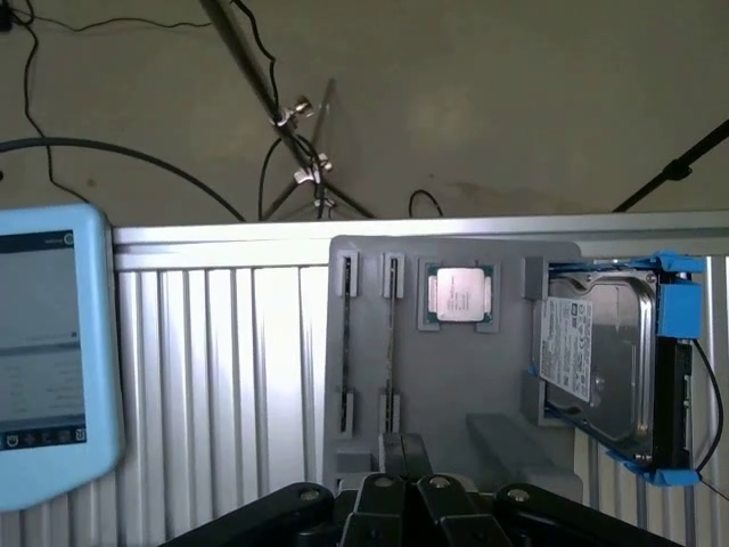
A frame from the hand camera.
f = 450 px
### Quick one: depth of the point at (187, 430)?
37.4 cm

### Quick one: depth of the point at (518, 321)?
36.6 cm

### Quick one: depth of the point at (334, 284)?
36.5 cm

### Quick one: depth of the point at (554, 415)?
32.8 cm

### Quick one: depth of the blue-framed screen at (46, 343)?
34.1 cm

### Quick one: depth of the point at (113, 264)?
37.2 cm

